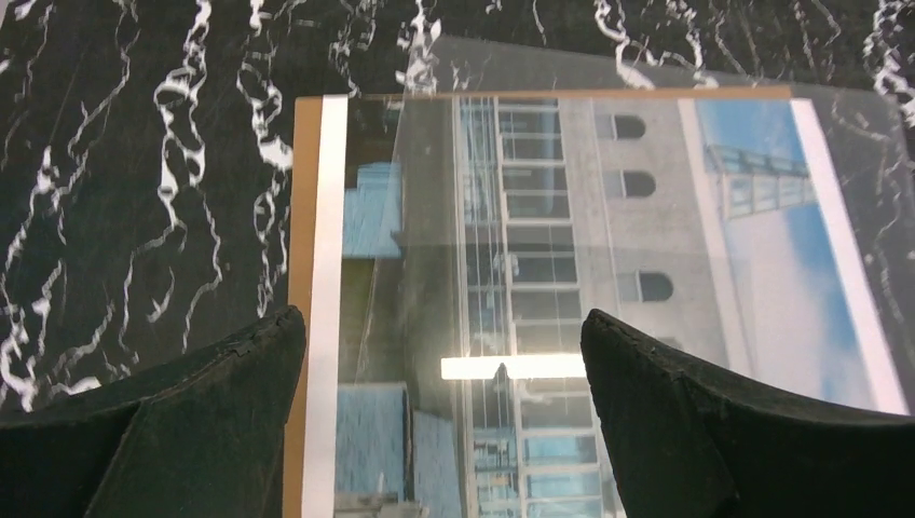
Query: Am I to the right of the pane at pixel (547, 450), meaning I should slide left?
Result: No.
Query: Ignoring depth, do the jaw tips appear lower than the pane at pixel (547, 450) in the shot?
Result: No.
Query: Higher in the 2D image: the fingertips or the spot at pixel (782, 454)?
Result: The fingertips.
